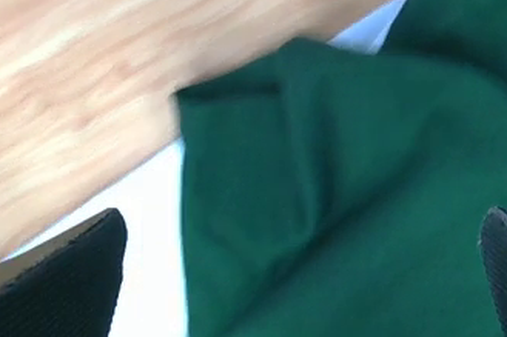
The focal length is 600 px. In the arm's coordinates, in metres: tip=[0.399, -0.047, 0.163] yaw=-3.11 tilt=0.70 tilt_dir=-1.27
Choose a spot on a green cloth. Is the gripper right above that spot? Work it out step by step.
Green cloth: pixel (344, 173)
Where the gripper would land: (367, 135)
Error right in the picture ≈ -0.011 m
Error up in the picture ≈ -0.018 m
Picture right, in the arm's axes = (cos(yaw), sin(yaw)) = (cos(-3.11), sin(-3.11)) = (-1.000, -0.032)
Picture up, in the arm's axes = (-sin(yaw), cos(yaw)) = (0.032, -1.000)
Move = error right * picture right + error up * picture up = -0.011 * (-1.000, -0.032) + (-0.018) * (0.032, -1.000) = (0.010, 0.018) m
Target = tip + move = (0.399, -0.047) + (0.010, 0.018) = (0.409, -0.029) m
Distance to move = sqrt(0.010^2 + 0.018^2) = 0.021 m
Lined up (within 0.02 m)? 0.021 >= 0.02, so no
